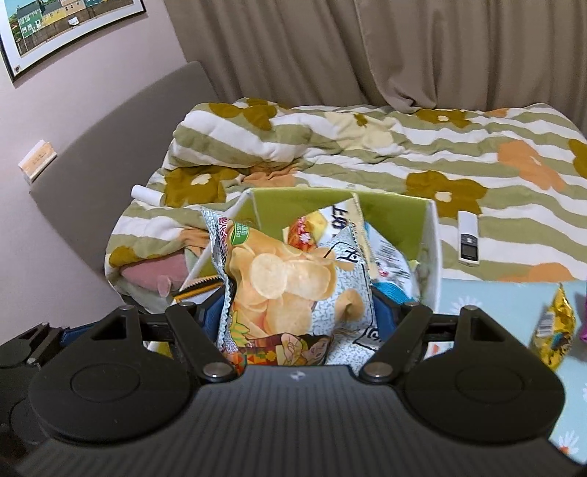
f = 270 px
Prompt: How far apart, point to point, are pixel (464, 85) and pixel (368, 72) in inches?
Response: 18.1 in.

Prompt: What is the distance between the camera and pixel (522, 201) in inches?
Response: 21.8 in.

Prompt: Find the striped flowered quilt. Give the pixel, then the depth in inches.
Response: (367, 147), 35.8 in

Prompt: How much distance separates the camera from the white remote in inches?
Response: 22.4 in.

